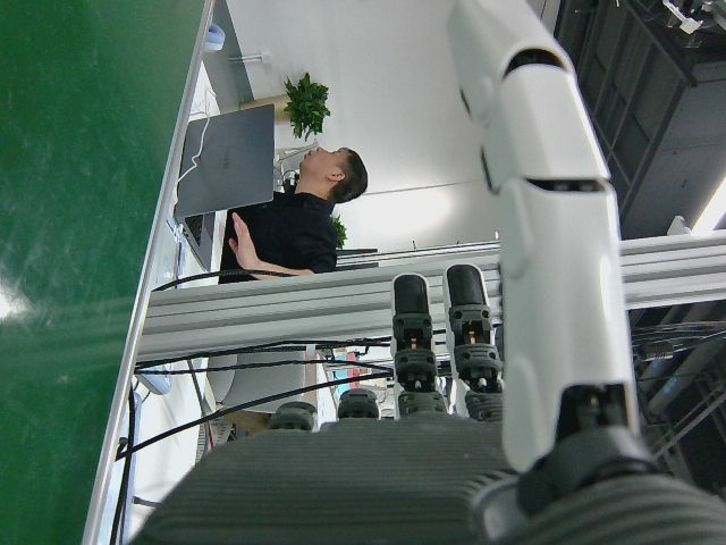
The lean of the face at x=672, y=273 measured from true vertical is 0 degrees.
